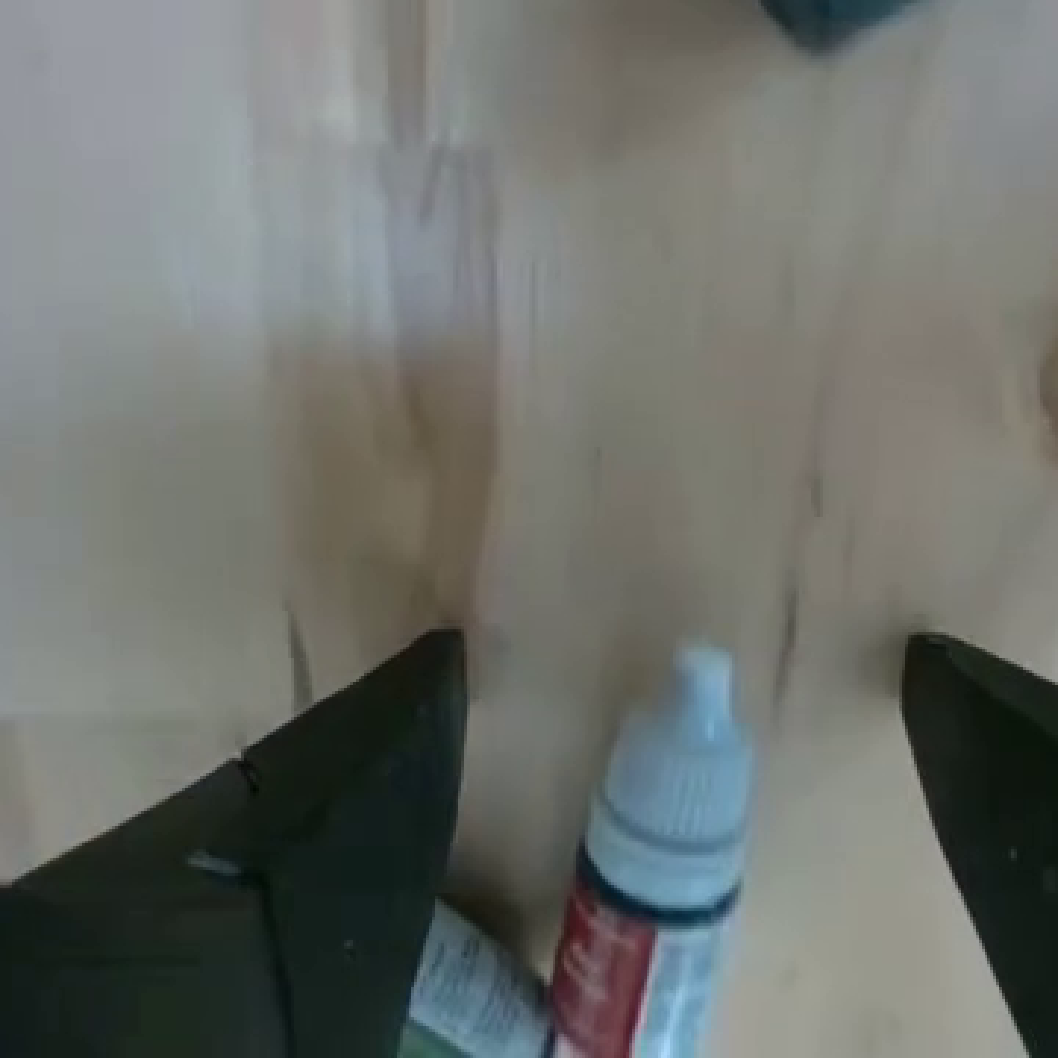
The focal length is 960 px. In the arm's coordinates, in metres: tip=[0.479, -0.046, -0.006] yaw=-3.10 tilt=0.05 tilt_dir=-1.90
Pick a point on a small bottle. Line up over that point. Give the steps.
Small bottle: at (665, 839)
Where the gripper would land: (710, 688)
Gap right in the image ≈ -0.005 m
Gap up in the image ≈ -0.012 m
Image right, in the arm's axes = (cos(yaw), sin(yaw)) = (cos(-3.10), sin(-3.10)) = (-0.999, -0.042)
Image up, in the arm's axes = (-sin(yaw), cos(yaw)) = (0.042, -0.999)
Move = gap right · image right + gap up · image up = -0.005 · (-0.999, -0.042) + (-0.012) · (0.042, -0.999) = (0.004, 0.012) m
Goal = tip + move = (0.479, -0.046) + (0.004, 0.012) = (0.483, -0.034) m
Length of the move = √(0.004² + 0.012²) = 0.013 m
Lined up to begin with (within 0.02 m)? 0.013 < 0.02, so yes
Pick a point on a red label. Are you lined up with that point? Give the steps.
Red label: at (606, 950)
Where the gripper would land: (710, 688)
Gap right in the image ≈ -0.012 m
Gap up in the image ≈ -0.027 m
Image right, in the arm's axes = (cos(yaw), sin(yaw)) = (cos(-3.10), sin(-3.10)) = (-0.999, -0.042)
Image up, in the arm's axes = (-sin(yaw), cos(yaw)) = (0.042, -0.999)
Move = gap right · image right + gap up · image up = -0.012 · (-0.999, -0.042) + (-0.027) · (0.042, -0.999) = (0.011, 0.027) m
Goal = tip + move = (0.479, -0.046) + (0.011, 0.027) = (0.490, -0.019) m
Length of the move = √(0.011² + 0.027²) = 0.029 m
Lined up (within 0.02 m)? 0.029 ≥ 0.02, so no
